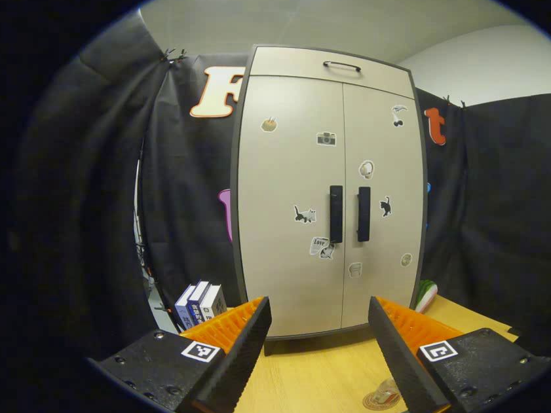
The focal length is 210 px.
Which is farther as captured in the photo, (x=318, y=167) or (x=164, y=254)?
(x=164, y=254)

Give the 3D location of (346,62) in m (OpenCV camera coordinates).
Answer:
(0.170, -0.471, 0.438)

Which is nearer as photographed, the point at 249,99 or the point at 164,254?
the point at 249,99

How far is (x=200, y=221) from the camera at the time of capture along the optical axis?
2.593 feet

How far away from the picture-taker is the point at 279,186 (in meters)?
0.444

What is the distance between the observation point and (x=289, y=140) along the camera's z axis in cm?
43.9

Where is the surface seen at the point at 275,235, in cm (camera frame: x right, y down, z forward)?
(-0.1, 7.1, 45.1)

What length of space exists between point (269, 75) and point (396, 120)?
0.355 metres

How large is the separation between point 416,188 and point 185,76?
105.1cm

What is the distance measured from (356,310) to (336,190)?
38.0 centimetres

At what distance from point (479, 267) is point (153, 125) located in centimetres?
185.5

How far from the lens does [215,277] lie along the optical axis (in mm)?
813

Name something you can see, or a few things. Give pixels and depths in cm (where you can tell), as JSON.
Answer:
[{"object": "small clear bottle", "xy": [385, 391]}, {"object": "pale wooden worktop", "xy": [308, 369]}, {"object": "cabinet", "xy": [327, 199], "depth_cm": 45.1}]

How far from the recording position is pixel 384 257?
465 mm

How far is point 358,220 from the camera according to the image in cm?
44.9

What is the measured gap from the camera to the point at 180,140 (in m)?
0.747

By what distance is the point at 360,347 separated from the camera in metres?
0.501

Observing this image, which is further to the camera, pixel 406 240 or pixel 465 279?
pixel 465 279
